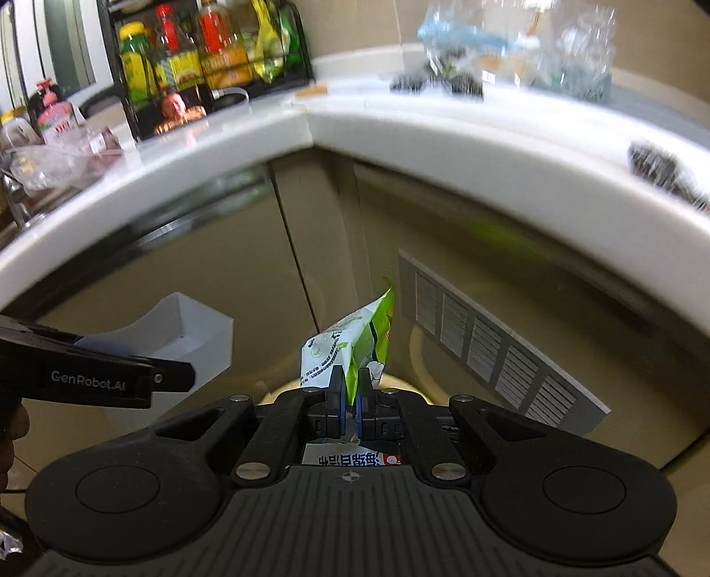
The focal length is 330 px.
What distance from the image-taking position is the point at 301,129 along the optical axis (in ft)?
0.967

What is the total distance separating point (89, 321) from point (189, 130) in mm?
330

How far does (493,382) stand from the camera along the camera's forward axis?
10.58 inches

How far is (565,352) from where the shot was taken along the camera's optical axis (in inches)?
7.18

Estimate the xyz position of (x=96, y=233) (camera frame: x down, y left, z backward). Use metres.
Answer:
(-0.059, 0.236, -0.234)

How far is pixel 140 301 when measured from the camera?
0.301 meters

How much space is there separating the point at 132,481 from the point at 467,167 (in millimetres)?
189

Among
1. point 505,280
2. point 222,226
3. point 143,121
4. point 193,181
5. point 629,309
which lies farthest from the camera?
point 143,121

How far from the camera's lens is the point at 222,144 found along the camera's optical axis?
0.267m

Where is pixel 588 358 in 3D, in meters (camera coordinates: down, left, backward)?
(0.037, -0.144, -0.166)

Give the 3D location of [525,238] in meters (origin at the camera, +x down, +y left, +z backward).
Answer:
(-0.035, -0.100, -0.175)

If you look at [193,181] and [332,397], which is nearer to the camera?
[332,397]

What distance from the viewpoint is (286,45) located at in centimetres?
55.1

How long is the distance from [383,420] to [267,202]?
0.950 feet

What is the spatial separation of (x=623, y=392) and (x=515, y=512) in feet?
0.563

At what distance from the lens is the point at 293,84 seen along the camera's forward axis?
2.000 ft

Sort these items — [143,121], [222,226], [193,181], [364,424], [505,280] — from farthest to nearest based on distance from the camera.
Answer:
[143,121]
[222,226]
[193,181]
[505,280]
[364,424]

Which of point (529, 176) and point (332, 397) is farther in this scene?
point (529, 176)

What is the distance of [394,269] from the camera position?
335 millimetres

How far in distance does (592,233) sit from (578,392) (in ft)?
0.399

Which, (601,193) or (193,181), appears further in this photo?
(193,181)

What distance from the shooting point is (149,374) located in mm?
129

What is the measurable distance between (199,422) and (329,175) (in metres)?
0.319
